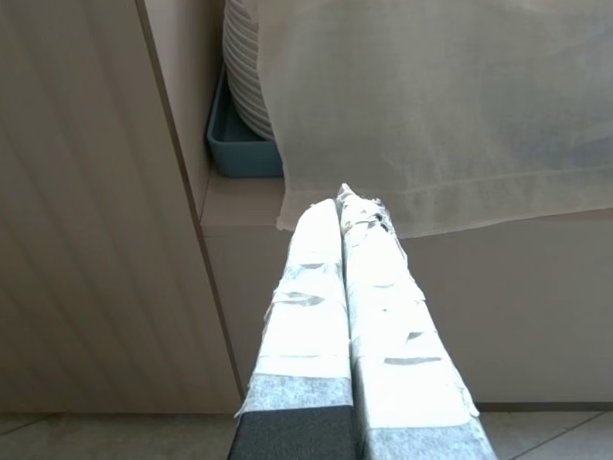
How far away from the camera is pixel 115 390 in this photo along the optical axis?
2.103 feet

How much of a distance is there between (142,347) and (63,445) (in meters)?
0.288

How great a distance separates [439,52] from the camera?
37.6cm

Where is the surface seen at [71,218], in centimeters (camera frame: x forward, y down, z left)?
(41.6, -1.0, 19.7)

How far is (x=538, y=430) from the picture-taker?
0.703m

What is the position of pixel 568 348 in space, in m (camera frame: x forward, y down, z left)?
(0.581, 0.139, -0.307)

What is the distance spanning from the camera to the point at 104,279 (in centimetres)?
47.4

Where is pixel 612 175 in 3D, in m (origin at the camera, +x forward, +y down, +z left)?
(0.448, -0.049, -0.275)

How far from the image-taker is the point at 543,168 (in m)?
0.444

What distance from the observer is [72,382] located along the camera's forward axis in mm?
630

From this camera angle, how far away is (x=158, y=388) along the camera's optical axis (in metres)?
0.634

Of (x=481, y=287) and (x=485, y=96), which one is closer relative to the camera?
(x=485, y=96)

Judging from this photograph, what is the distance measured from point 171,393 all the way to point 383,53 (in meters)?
0.497

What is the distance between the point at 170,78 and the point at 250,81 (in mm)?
114

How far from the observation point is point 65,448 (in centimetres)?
70.9

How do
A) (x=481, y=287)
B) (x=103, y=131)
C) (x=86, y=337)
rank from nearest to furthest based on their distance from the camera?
(x=103, y=131) → (x=481, y=287) → (x=86, y=337)

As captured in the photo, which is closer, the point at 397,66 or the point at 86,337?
the point at 397,66

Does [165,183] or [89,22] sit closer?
[89,22]

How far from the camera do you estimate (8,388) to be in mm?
644

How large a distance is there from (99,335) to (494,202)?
431 millimetres

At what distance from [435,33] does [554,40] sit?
0.090 meters

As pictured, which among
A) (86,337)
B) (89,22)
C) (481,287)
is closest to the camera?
(89,22)

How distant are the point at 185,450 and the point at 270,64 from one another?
21.95 inches
